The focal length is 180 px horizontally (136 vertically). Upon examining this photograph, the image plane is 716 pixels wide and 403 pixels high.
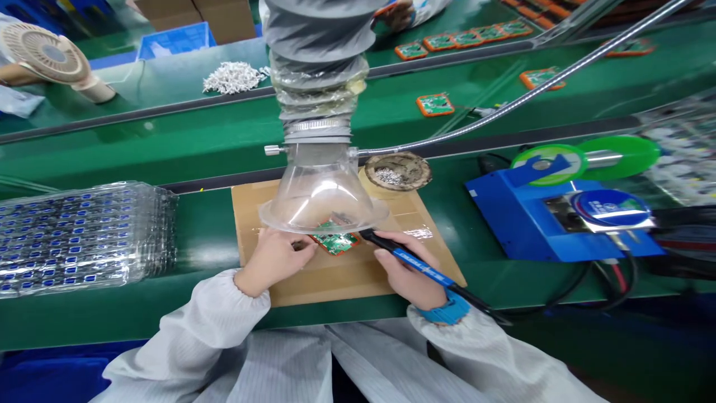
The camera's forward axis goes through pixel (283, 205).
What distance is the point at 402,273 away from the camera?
23.6 cm

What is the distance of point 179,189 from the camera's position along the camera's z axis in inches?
15.87

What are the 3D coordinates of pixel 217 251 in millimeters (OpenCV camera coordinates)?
(-175, 161, 469)

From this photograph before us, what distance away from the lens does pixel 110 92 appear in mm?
571

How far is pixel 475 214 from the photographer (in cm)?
33.2

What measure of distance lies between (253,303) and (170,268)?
21.2 centimetres

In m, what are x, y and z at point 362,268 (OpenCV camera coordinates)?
(0.137, 0.144, 0.307)

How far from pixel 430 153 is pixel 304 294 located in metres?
0.513

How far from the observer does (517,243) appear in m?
0.284

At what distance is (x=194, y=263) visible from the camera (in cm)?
39.2

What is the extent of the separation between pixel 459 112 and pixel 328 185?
475mm

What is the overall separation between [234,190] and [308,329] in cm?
36.9

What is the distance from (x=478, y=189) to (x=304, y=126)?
0.361 metres

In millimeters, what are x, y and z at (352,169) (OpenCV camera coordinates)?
(87, -59, 226)

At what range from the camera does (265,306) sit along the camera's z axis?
0.816 ft

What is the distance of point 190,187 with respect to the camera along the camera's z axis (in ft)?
1.332

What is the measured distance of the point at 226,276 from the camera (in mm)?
272
